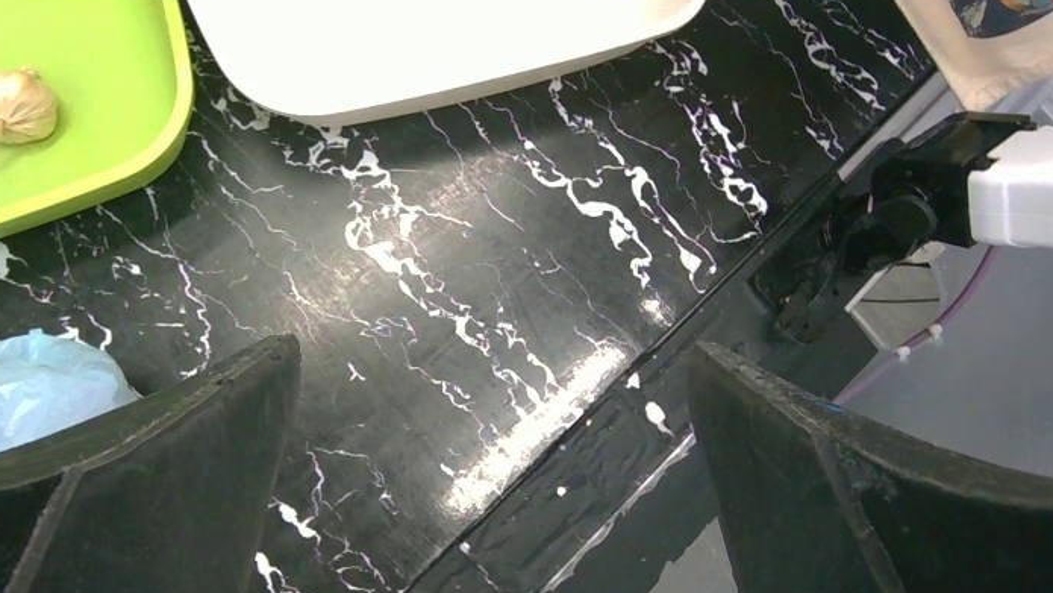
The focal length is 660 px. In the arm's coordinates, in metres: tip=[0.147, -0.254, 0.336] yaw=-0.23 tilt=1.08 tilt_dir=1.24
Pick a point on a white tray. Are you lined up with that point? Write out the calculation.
White tray: pixel (371, 23)
Going straight down, the gripper lands at: (409, 389)
Offset right in the picture: about -0.036 m
Offset up in the picture: about 0.274 m
Picture right, in the arm's axes = (cos(yaw), sin(yaw)) = (cos(-0.23), sin(-0.23)) = (0.974, -0.228)
Picture up, in the arm's axes = (-sin(yaw), cos(yaw)) = (0.228, 0.974)
Move = offset right * picture right + offset up * picture up = -0.036 * (0.974, -0.228) + 0.274 * (0.228, 0.974) = (0.027, 0.275) m
New position = tip + move = (0.147, -0.254) + (0.027, 0.275) = (0.174, 0.021) m
Distance to move = sqrt(0.027^2 + 0.275^2) = 0.276 m
Lined up (within 0.02 m)? 0.276 >= 0.02, so no
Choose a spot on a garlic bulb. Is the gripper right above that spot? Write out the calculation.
Garlic bulb: pixel (9, 99)
Going straight down, the gripper lands at: (409, 389)
Offset right in the picture: about -0.255 m
Offset up in the picture: about 0.174 m
Picture right, in the arm's axes = (cos(yaw), sin(yaw)) = (cos(-0.23), sin(-0.23)) = (0.974, -0.228)
Picture up, in the arm's axes = (-sin(yaw), cos(yaw)) = (0.228, 0.974)
Move = offset right * picture right + offset up * picture up = -0.255 * (0.974, -0.228) + 0.174 * (0.228, 0.974) = (-0.209, 0.228) m
New position = tip + move = (0.147, -0.254) + (-0.209, 0.228) = (-0.062, -0.026) m
Distance to move = sqrt((-0.209)^2 + 0.228^2) = 0.309 m
Lined up (within 0.02 m)? 0.309 >= 0.02, so no
